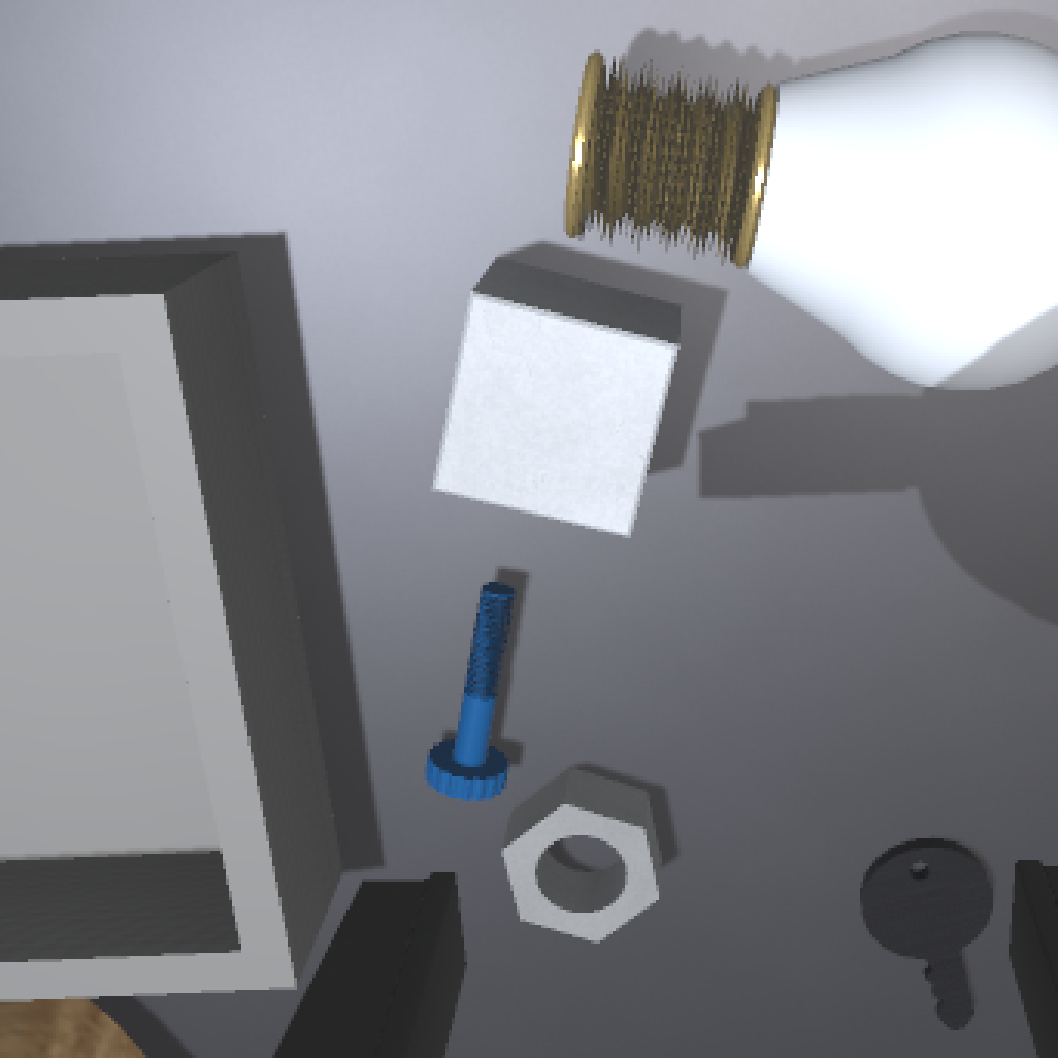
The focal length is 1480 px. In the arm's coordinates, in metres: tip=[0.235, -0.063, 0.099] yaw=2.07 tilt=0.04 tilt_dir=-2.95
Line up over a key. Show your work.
Key: at (929, 914)
Going straight down, the gripper lands at: (720, 506)
Error right in the picture ≈ 0.039 m
Error up in the picture ≈ -0.081 m
Picture right, in the arm's axes = (cos(yaw), sin(yaw)) = (cos(2.07), sin(2.07)) = (-0.479, 0.878)
Picture up, in the arm's axes = (-sin(yaw), cos(yaw)) = (-0.878, -0.479)
Move = error right * picture right + error up * picture up = 0.039 * (-0.479, 0.878) + (-0.081) * (-0.878, -0.479) = (0.052, 0.073) m
Goal = tip + move = (0.235, -0.063) + (0.052, 0.073) = (0.287, 0.010) m
Distance to move = sqrt(0.052^2 + 0.073^2) = 0.090 m
Lined up to begin with (within 0.02 m)? 0.090 >= 0.02, so no
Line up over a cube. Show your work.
Cube: at (558, 397)
Going straight down, the gripper lands at: (720, 506)
Error right in the picture ≈ -0.023 m
Error up in the picture ≈ 0.026 m
Picture right, in the arm's axes = (cos(yaw), sin(yaw)) = (cos(2.07), sin(2.07)) = (-0.479, 0.878)
Picture up, in the arm's axes = (-sin(yaw), cos(yaw)) = (-0.878, -0.479)
Move = error right * picture right + error up * picture up = -0.023 * (-0.479, 0.878) + 0.026 * (-0.878, -0.479) = (-0.012, -0.033) m
Goal = tip + move = (0.235, -0.063) + (-0.012, -0.033) = (0.223, -0.096) m
Distance to move = sqrt((-0.012)^2 + (-0.033)^2) = 0.035 m
Lined up to begin with (within 0.02 m)? 0.035 >= 0.02, so no
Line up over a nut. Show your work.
Nut: at (576, 889)
Going straight down, the gripper lands at: (720, 506)
Error right in the picture ≈ -0.028 m
Error up in the picture ≈ -0.072 m
Picture right, in the arm's axes = (cos(yaw), sin(yaw)) = (cos(2.07), sin(2.07)) = (-0.479, 0.878)
Picture up, in the arm's axes = (-sin(yaw), cos(yaw)) = (-0.878, -0.479)
Move = error right * picture right + error up * picture up = -0.028 * (-0.479, 0.878) + (-0.072) * (-0.878, -0.479) = (0.077, 0.010) m
Goal = tip + move = (0.235, -0.063) + (0.077, 0.010) = (0.312, -0.053) m
Distance to move = sqrt(0.077^2 + 0.010^2) = 0.078 m
Lined up to begin with (within 0.02 m)? 0.078 >= 0.02, so no
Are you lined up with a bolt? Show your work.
Bolt: at (471, 747)
Going straight down, the gripper lands at: (720, 506)
Error right in the picture ≈ -0.043 m
Error up in the picture ≈ -0.040 m
Picture right, in the arm's axes = (cos(yaw), sin(yaw)) = (cos(2.07), sin(2.07)) = (-0.479, 0.878)
Picture up, in the arm's axes = (-sin(yaw), cos(yaw)) = (-0.878, -0.479)
Move = error right * picture right + error up * picture up = -0.043 * (-0.479, 0.878) + (-0.040) * (-0.878, -0.479) = (0.056, -0.019) m
Goal = tip + move = (0.235, -0.063) + (0.056, -0.019) = (0.291, -0.082) m
Distance to move = sqrt(0.056^2 + (-0.019)^2) = 0.059 m
Lined up (within 0.02 m)? 0.059 >= 0.02, so no
